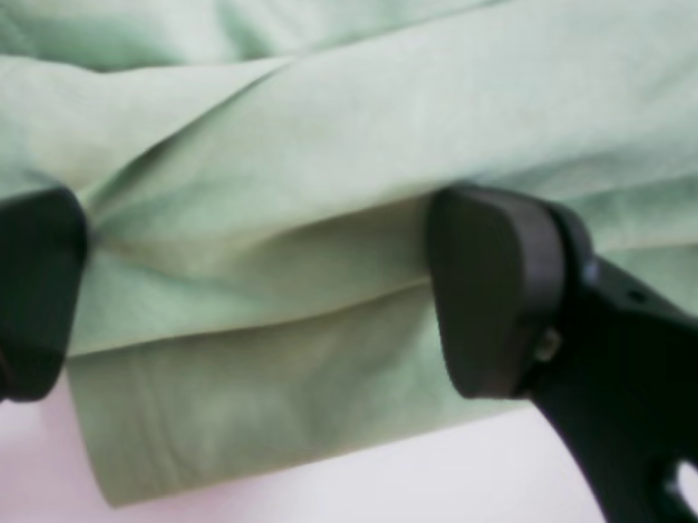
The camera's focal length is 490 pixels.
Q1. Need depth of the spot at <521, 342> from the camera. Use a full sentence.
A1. Along the camera's viewing axis, the spot at <521, 342> is 7.4 cm out.

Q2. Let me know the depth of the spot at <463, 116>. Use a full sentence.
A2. The camera depth at the spot at <463, 116> is 10.8 cm.

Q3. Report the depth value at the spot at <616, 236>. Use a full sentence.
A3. The range from the camera to the spot at <616, 236> is 11.3 cm.

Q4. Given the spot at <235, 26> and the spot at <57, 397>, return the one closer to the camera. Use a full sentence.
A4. From the camera's viewpoint, the closer of the spot at <235, 26> and the spot at <57, 397> is the spot at <235, 26>.

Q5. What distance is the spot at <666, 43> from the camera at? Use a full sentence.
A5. The distance from the camera to the spot at <666, 43> is 11.5 cm.

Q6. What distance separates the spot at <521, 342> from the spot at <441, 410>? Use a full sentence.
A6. The real-world distance between the spot at <521, 342> and the spot at <441, 410> is approximately 4.8 cm.

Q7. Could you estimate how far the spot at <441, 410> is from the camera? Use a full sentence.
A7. Seen from the camera, the spot at <441, 410> lies at a depth of 11.7 cm.

